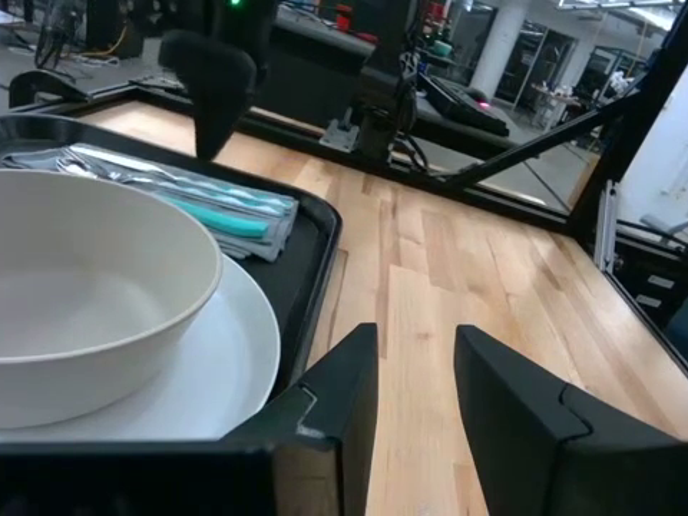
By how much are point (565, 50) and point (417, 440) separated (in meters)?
4.53

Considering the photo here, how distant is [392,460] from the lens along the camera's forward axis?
271mm

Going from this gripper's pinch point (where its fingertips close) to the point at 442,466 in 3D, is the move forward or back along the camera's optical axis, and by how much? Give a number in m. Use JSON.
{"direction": "forward", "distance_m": 0.169}

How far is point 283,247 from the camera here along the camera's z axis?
42.4cm

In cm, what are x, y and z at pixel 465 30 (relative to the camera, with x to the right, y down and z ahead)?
(107.5, -200.9, 404.3)

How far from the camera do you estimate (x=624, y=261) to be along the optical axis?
76.9 cm

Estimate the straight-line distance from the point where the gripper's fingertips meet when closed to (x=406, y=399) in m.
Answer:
0.23

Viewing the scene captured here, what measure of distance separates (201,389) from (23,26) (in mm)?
4345

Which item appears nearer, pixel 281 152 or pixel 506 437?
pixel 506 437

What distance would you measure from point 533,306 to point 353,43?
29.38 inches

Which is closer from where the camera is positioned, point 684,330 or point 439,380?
point 439,380

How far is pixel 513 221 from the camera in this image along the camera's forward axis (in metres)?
0.74

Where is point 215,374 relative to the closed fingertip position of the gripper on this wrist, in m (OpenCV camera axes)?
(-0.089, 0.046, 0.158)

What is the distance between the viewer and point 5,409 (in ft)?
0.65

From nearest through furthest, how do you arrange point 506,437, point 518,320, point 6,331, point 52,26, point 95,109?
1. point 506,437
2. point 6,331
3. point 518,320
4. point 95,109
5. point 52,26

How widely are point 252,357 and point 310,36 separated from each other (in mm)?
948

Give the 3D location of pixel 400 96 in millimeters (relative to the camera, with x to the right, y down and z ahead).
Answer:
(85, -239, 686)

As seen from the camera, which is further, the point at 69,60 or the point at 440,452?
the point at 69,60

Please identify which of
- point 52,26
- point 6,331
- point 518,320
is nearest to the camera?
point 6,331

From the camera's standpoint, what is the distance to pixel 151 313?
0.971 feet

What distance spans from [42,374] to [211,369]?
9.7 cm

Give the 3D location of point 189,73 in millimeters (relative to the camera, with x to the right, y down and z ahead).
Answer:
(-107, -128, 332)

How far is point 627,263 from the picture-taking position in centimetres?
77.0

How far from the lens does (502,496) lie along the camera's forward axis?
76 millimetres

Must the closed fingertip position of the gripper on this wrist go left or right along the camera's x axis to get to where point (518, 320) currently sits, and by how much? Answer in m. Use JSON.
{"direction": "right", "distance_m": 0.162}

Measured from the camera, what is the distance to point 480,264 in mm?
561

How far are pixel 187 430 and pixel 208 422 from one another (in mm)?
11
